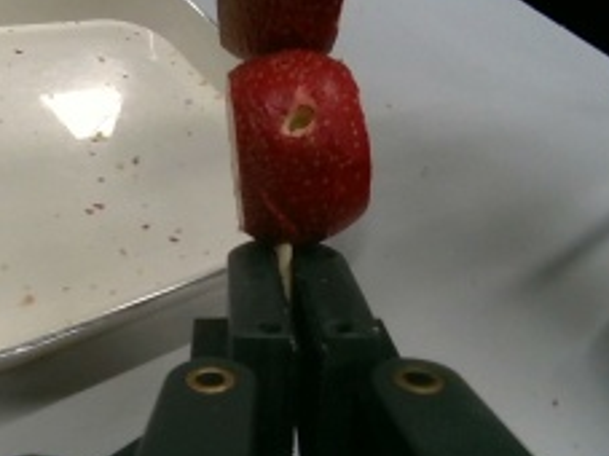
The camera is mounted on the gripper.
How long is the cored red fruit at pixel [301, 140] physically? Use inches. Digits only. 1.2
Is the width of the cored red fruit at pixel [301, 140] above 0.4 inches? yes
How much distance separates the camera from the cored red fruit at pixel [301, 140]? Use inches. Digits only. 3.4
